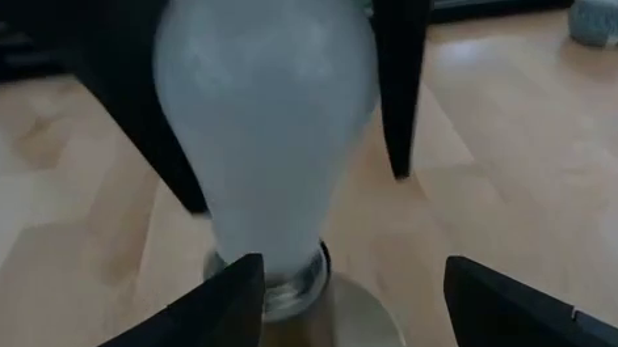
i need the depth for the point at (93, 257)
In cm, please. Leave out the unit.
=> 25.1
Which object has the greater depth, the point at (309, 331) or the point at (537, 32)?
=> point at (537, 32)
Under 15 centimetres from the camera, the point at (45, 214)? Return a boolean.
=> false
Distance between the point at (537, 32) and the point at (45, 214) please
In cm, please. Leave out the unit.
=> 46.8
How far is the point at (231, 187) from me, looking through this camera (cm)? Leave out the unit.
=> 10.8
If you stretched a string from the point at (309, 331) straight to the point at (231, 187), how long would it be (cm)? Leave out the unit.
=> 6.8
